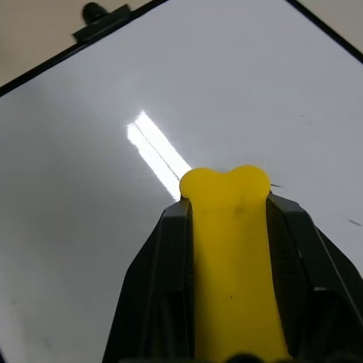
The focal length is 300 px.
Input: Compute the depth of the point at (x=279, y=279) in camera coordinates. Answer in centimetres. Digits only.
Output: 7.7
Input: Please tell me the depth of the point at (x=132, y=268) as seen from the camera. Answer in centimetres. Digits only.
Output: 6.8
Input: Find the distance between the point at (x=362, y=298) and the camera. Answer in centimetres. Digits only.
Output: 6.0
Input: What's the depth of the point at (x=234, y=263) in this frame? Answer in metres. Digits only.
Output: 0.089
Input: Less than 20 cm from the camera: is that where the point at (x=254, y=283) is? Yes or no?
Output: Yes
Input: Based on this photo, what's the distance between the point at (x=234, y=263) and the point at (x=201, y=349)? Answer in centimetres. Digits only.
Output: 2.5
